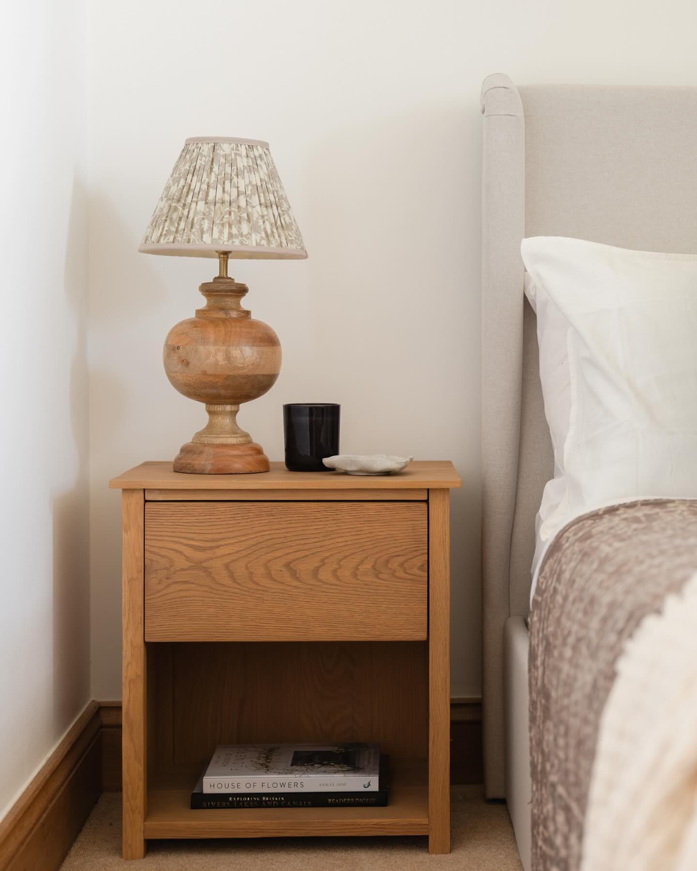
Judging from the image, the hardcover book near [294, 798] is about 1 foot long.
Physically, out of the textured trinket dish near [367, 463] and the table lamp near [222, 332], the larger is the table lamp.
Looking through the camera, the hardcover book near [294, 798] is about 6 feet away.
